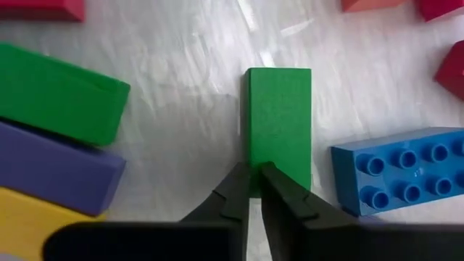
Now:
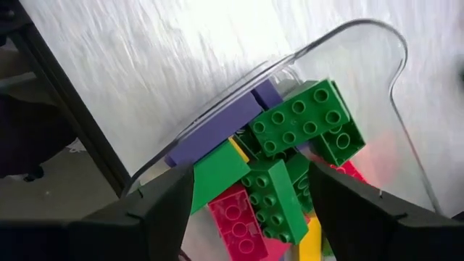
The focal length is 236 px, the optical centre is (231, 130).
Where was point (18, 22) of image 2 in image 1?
out of view
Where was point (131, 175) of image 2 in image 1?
out of view
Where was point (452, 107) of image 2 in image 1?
out of view
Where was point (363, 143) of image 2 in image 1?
out of view
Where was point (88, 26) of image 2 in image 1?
out of view
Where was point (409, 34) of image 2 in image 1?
out of view
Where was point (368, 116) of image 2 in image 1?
out of view
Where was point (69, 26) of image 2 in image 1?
out of view
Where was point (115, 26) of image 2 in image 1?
out of view
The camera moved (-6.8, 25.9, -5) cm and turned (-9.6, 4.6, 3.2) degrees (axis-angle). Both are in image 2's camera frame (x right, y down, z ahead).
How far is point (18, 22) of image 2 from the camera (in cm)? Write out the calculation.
In image 1: out of view, so can't triangulate
Depth ≈ 17.2 cm
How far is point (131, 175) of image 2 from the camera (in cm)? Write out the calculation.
In image 1: out of view, so can't triangulate
Depth ≈ 21.9 cm
